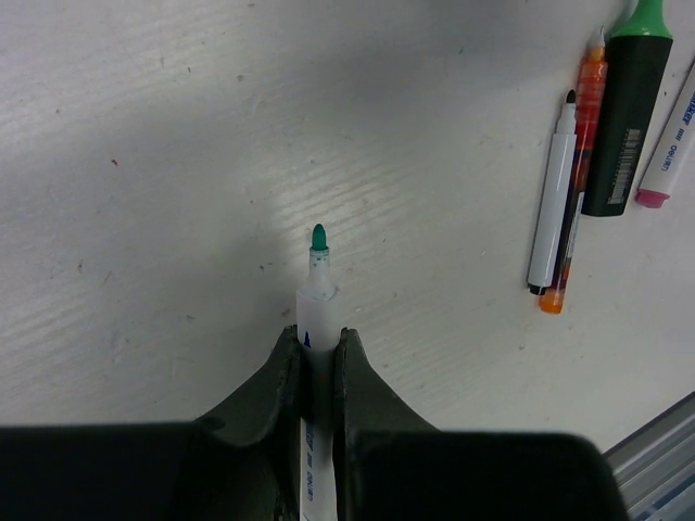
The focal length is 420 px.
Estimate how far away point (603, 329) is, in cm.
23.1
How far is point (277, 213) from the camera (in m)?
0.145
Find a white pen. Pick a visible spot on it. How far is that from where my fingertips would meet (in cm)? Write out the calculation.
Where the fingertips would meet: at (330, 334), depth ≈ 14.8 cm
White pen: at (560, 157), depth ≈ 17.8 cm
Forward = object depth - fingertip depth = 17.8 - 14.8 = 3.0 cm
Right of the fingertips ≈ 9.6 cm
Down from the fingertips ≈ -6.9 cm
Total distance = √(forward² + right² + down²) = √(3.0² + 9.6² + (-6.9)²) = 12.2 cm
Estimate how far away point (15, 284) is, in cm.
12.2
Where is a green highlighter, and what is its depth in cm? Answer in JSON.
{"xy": [637, 48], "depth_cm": 16.6}
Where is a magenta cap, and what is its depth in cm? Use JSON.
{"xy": [647, 198], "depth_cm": 20.5}
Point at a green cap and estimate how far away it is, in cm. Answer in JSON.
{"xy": [645, 22], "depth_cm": 16.6}
